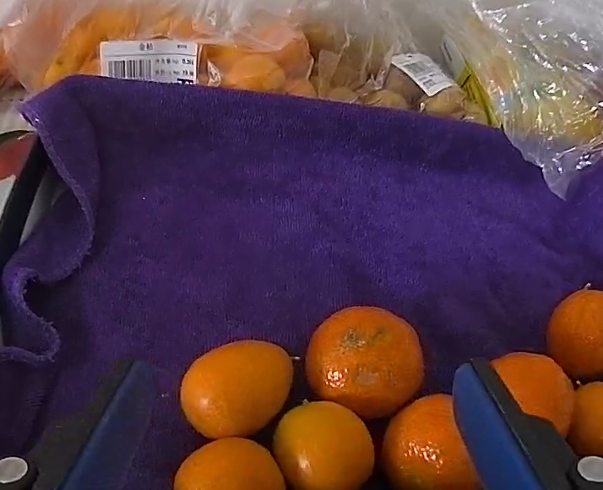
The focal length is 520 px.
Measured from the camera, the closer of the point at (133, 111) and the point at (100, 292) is the point at (100, 292).
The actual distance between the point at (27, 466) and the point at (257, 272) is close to 16 centimetres.
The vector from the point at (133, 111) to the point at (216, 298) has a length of 10 centimetres.
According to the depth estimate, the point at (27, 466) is 7 centimetres from the camera.
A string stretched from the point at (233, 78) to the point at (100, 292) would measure 13 centimetres.
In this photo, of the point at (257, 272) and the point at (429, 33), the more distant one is the point at (429, 33).
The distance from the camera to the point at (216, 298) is 21 centimetres.
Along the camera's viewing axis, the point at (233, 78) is 26 centimetres out.
